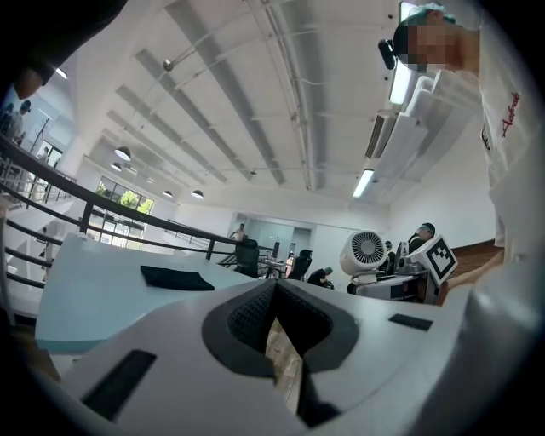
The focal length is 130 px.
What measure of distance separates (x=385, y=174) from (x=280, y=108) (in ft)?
10.656

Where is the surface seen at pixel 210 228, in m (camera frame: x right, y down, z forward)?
(-3.012, 0.562, 5.712)

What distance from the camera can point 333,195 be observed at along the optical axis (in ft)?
15.161

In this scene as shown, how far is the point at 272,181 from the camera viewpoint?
535.1 cm

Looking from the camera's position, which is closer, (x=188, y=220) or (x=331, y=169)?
(x=331, y=169)

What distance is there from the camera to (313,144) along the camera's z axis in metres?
2.756

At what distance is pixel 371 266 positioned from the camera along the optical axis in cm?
17.0

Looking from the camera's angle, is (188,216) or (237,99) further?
(188,216)

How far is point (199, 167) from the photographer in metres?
5.188

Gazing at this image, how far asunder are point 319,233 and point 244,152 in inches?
153.09

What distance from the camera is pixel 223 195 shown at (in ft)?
20.263

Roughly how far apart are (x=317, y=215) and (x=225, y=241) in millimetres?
3603

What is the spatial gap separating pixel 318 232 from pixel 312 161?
2.457 metres

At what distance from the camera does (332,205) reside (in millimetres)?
4584

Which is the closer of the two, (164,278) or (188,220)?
(164,278)

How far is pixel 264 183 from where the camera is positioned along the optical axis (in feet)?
18.491

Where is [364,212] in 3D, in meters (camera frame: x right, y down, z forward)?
(3.278, -0.159, 4.156)
